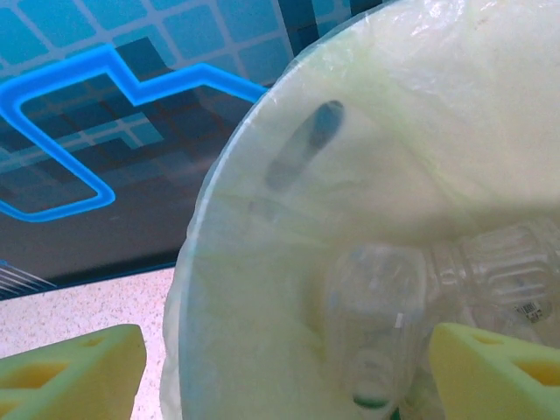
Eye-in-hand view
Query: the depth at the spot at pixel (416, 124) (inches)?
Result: 8 in
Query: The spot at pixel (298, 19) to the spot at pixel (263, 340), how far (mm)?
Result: 197 mm
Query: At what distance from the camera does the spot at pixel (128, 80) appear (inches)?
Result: 10 in
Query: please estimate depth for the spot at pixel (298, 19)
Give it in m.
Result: 0.22 m
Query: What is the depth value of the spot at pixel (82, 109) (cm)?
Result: 27 cm
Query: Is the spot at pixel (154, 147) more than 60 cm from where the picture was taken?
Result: no
